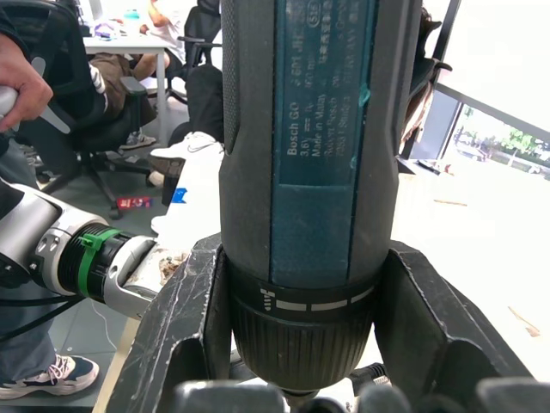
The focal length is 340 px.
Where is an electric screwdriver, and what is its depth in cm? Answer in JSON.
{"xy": [318, 70], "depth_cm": 5.5}
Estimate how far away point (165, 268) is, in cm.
23.3
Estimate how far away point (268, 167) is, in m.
0.061
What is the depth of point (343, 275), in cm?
6.5
